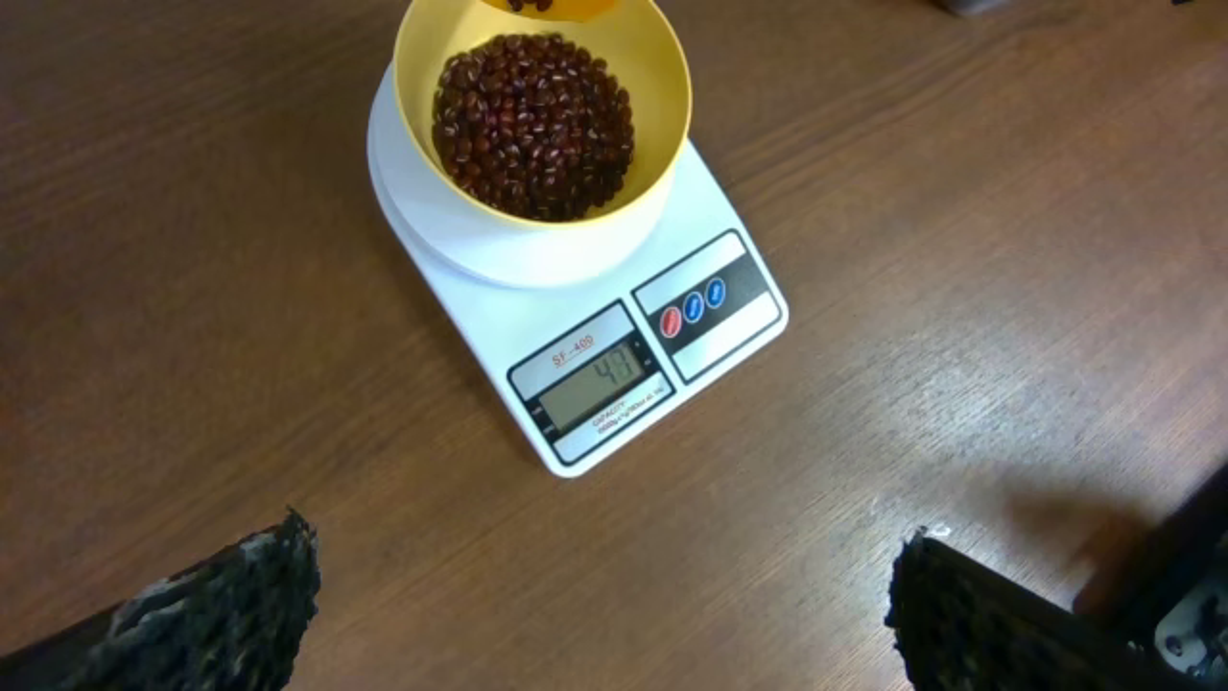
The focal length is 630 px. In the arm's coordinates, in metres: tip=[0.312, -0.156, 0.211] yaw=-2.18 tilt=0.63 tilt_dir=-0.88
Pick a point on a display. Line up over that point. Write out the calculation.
Display: at (603, 377)
Spot straight below the gripper: (527, 479)
Gap right in the picture ≈ 0.034 m
Gap up in the picture ≈ 0.051 m
Picture right, in the arm's axes = (cos(yaw), sin(yaw)) = (cos(-2.18), sin(-2.18)) = (-0.572, -0.820)
Picture up, in the arm's axes = (-sin(yaw), cos(yaw)) = (0.820, -0.572)
Move = gap right × picture right + gap up × picture up = 0.034 × (-0.572, -0.820) + 0.051 × (0.820, -0.572) = (0.022, -0.057) m
New position = tip + move = (0.312, -0.156) + (0.022, -0.057) = (0.334, -0.213) m
Distance to move = √(0.022² + (-0.057)²) = 0.061 m
Already lined up (within 0.02 m)? 0.061 ≥ 0.02, so no
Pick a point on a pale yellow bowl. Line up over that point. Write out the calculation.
Pale yellow bowl: at (628, 37)
Spot straight below the gripper: (527, 479)
Gap right in the picture ≈ 0.035 m
Gap up in the picture ≈ 0.200 m
Picture right, in the arm's axes = (cos(yaw), sin(yaw)) = (cos(-2.18), sin(-2.18)) = (-0.572, -0.820)
Picture up, in the arm's axes = (-sin(yaw), cos(yaw)) = (0.820, -0.572)
Move = gap right × picture right + gap up × picture up = 0.035 × (-0.572, -0.820) + 0.200 × (0.820, -0.572) = (0.144, -0.143) m
New position = tip + move = (0.312, -0.156) + (0.144, -0.143) = (0.456, -0.299) m
Distance to move = √(0.144² + (-0.143)²) = 0.203 m
Already lined up (within 0.02 m)? 0.203 ≥ 0.02, so no
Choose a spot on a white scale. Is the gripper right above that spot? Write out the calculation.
White scale: at (607, 319)
Spot straight below the gripper: (527, 479)
Gap right in the picture ≈ 0.036 m
Gap up in the picture ≈ 0.078 m
Picture right, in the arm's axes = (cos(yaw), sin(yaw)) = (cos(-2.18), sin(-2.18)) = (-0.572, -0.820)
Picture up, in the arm's axes = (-sin(yaw), cos(yaw)) = (0.820, -0.572)
Move = gap right × picture right + gap up × picture up = 0.036 × (-0.572, -0.820) + 0.078 × (0.820, -0.572) = (0.043, -0.074) m
New position = tip + move = (0.312, -0.156) + (0.043, -0.074) = (0.355, -0.230) m
Distance to move = √(0.043² + (-0.074)²) = 0.086 m
Lined up (within 0.02 m)? 0.086 ≥ 0.02, so no
